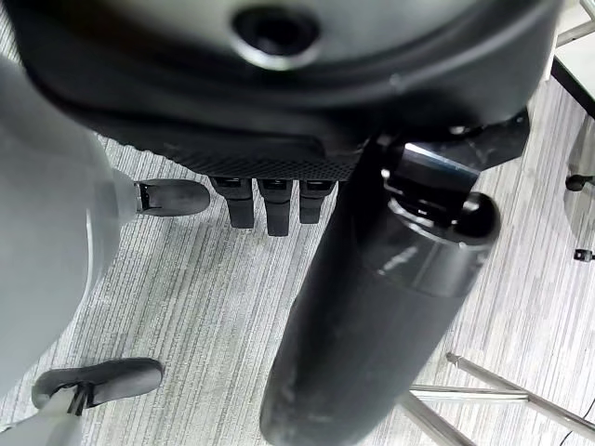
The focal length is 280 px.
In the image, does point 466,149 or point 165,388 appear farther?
point 165,388

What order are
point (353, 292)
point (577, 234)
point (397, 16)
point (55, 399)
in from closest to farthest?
point (397, 16) → point (353, 292) → point (55, 399) → point (577, 234)

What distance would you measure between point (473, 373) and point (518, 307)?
1.323 feet

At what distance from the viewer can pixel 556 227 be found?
3.621ft

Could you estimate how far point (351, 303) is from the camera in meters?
0.064

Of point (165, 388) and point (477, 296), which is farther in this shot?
point (477, 296)

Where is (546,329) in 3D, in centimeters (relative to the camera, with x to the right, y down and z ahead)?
(90.9, 37.0, 111.3)

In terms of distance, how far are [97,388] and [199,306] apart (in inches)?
8.25

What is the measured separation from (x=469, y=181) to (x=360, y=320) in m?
0.036

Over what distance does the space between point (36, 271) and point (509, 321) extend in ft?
4.059

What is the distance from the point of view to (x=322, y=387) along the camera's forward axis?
2.93 inches

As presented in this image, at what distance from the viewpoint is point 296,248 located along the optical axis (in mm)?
677

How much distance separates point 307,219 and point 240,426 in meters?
0.657

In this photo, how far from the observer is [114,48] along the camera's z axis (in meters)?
0.047

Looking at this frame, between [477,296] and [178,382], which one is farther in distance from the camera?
[477,296]

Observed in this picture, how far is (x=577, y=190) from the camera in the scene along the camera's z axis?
1121 millimetres

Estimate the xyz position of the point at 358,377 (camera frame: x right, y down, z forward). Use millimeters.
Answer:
(12, 36, 71)

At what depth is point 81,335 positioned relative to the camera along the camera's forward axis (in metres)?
0.517

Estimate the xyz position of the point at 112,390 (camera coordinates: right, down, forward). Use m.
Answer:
(-0.357, 0.280, 0.511)

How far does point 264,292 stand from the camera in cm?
65.0

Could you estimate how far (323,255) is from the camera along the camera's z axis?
0.232 ft

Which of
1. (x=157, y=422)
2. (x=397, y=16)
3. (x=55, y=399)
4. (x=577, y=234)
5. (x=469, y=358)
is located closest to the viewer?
(x=397, y=16)

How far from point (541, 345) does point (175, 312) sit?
130.2cm
